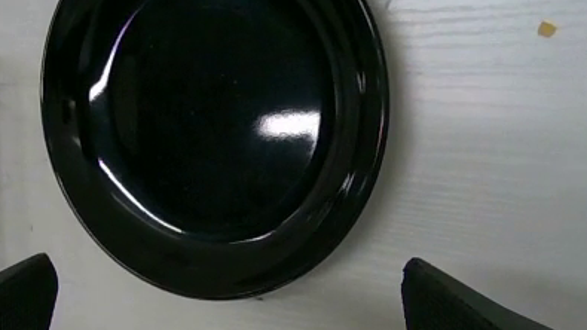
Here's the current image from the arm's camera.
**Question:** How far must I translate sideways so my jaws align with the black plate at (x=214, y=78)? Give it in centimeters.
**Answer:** 0.9 to the left

